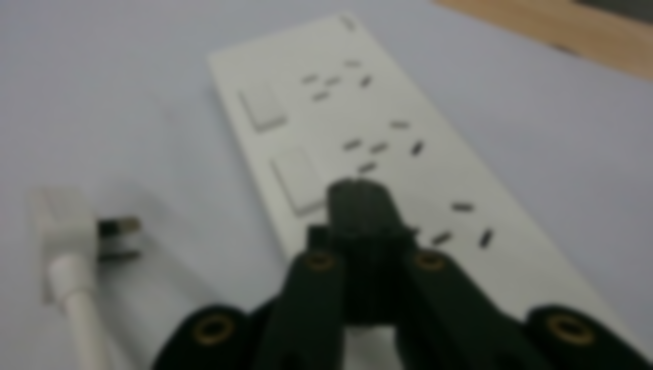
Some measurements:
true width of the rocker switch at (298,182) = 1.4 cm
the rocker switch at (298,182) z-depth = 12.9 cm
